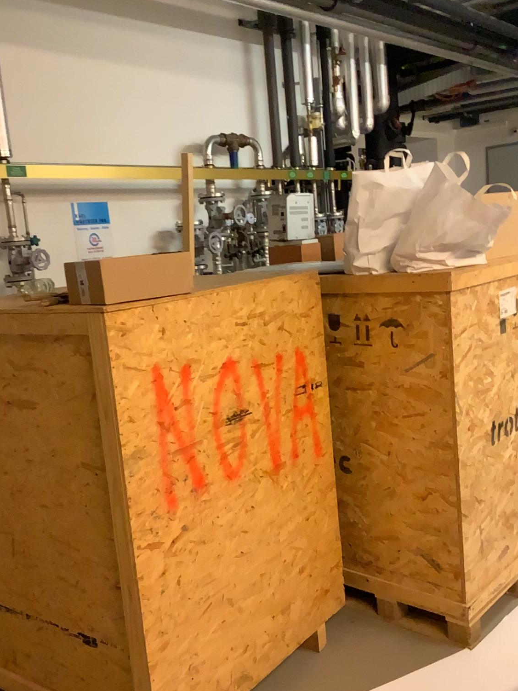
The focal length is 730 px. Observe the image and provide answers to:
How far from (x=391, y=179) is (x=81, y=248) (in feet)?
6.33

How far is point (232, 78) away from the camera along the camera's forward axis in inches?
191

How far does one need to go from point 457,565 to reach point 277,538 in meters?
0.69

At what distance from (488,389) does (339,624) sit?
1090 millimetres

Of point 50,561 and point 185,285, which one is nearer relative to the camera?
point 185,285

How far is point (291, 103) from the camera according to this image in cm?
488

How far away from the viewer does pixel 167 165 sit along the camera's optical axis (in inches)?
169

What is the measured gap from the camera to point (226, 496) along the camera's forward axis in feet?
7.54

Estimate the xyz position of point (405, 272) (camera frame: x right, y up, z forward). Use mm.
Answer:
(523, 261, 2612)

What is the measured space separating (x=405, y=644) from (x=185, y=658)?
0.95 meters

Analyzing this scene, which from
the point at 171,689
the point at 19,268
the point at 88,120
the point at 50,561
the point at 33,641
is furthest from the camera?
the point at 88,120

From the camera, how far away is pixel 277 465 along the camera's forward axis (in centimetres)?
252

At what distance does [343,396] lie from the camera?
2853mm

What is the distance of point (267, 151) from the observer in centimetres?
483

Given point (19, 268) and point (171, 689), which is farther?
point (19, 268)

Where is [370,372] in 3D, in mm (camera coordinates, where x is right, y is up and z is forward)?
(426, -102, 2781)

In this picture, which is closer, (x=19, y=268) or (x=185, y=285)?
(x=185, y=285)

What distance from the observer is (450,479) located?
263 centimetres

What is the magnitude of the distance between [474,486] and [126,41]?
3.05m

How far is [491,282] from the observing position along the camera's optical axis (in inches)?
107

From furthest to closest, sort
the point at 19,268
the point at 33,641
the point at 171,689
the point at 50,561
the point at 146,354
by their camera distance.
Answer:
the point at 19,268, the point at 33,641, the point at 50,561, the point at 171,689, the point at 146,354

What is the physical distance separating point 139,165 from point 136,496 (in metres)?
2.59

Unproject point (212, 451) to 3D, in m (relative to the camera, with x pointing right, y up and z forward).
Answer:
(-0.14, -0.32, 2.24)
